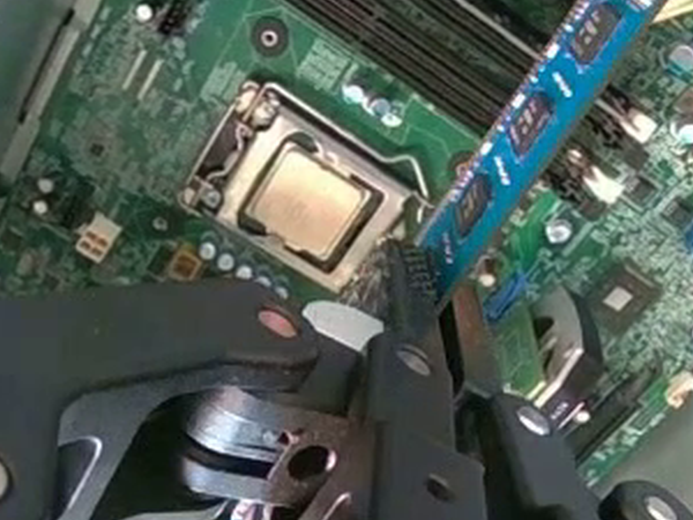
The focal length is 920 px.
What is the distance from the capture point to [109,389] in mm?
92

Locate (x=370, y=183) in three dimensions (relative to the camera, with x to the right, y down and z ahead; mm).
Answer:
(8, -24, 307)

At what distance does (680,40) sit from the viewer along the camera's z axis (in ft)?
0.933

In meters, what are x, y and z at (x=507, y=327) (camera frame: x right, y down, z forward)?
(0.052, 0.022, 0.299)

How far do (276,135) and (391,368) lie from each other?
0.191 metres

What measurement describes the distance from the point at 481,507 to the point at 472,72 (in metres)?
0.213

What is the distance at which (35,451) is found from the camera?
0.259 feet

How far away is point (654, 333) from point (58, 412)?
277 mm

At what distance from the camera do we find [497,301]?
313 millimetres

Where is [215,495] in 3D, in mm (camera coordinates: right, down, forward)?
(-16, 29, 112)

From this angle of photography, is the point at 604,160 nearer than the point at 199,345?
No

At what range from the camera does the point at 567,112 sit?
15.4 centimetres

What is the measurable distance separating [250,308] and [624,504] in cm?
5.5

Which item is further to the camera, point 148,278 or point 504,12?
point 148,278

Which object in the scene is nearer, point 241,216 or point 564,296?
point 564,296

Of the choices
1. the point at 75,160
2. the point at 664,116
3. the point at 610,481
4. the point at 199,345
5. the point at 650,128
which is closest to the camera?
the point at 199,345

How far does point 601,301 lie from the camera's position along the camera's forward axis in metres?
0.322

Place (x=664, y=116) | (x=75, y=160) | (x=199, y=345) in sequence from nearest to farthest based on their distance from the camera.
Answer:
1. (x=199, y=345)
2. (x=664, y=116)
3. (x=75, y=160)

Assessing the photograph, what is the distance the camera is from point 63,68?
0.308 m

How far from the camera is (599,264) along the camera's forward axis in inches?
12.47

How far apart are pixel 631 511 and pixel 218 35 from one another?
0.727 ft

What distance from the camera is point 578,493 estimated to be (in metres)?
0.114
